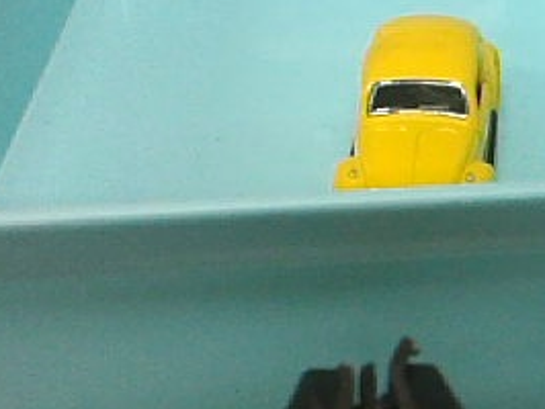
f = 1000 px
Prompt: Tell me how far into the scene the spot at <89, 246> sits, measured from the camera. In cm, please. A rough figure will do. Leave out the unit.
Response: 16

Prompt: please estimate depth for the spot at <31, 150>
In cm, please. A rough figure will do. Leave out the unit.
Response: 35

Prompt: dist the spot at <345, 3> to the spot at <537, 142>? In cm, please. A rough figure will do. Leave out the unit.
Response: 12

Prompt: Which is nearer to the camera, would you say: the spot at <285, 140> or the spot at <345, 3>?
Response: spot at <285, 140>

